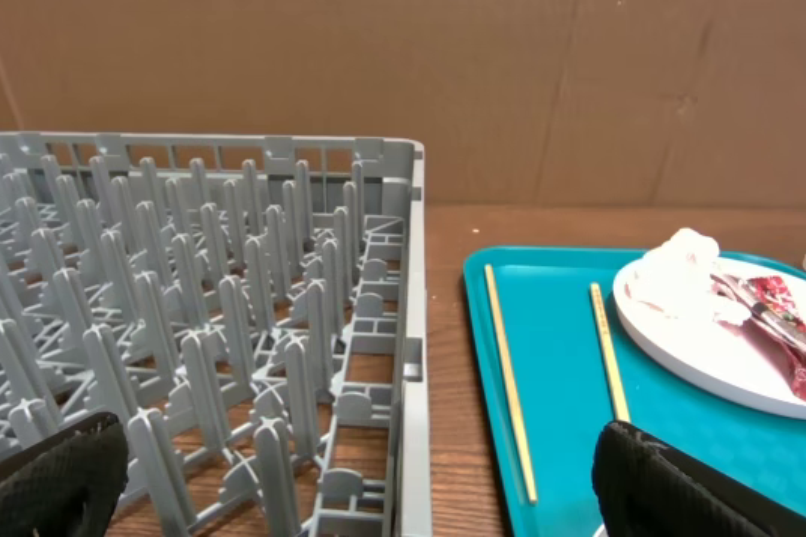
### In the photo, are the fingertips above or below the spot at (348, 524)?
Above.

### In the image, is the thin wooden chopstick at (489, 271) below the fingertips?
No.

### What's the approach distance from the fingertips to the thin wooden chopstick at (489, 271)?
0.330 meters.

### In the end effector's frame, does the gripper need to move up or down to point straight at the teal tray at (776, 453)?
Down.

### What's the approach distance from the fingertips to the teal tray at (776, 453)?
0.136 meters.

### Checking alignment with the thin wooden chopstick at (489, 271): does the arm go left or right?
Right.

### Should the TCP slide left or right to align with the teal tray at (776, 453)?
Right.

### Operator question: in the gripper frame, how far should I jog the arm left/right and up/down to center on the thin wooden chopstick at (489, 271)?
Right 0.116 meters, then down 0.128 meters.

